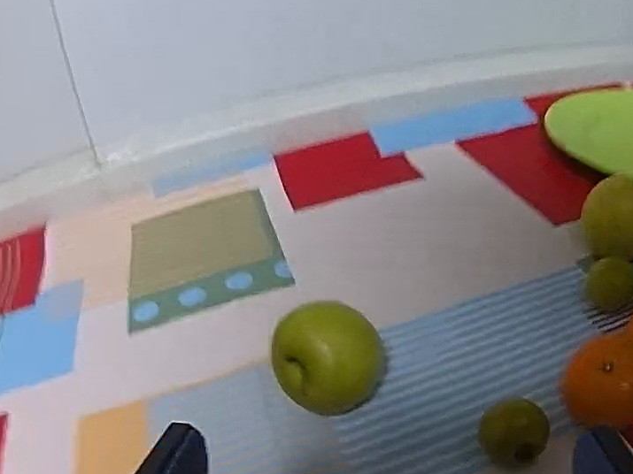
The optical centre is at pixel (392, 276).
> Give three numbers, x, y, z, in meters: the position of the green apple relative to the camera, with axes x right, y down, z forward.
[-0.025, 0.030, 0.218]
